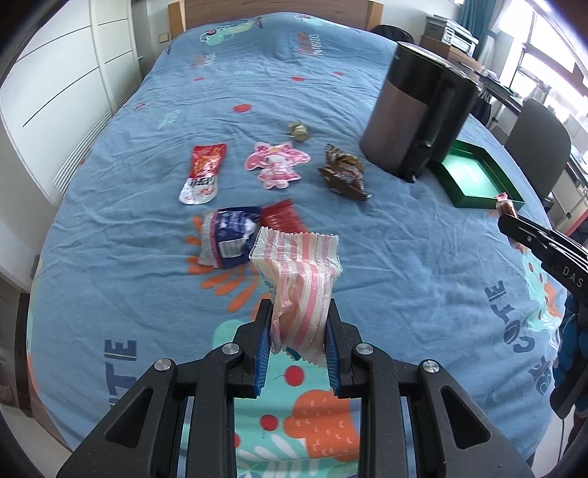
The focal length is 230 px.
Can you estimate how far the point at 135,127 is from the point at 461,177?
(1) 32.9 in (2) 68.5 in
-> (1)
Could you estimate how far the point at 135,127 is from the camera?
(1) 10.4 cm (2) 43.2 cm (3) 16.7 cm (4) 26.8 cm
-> (2)
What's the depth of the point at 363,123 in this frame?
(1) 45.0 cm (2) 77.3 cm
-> (1)
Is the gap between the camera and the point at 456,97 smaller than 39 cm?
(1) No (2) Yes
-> (2)
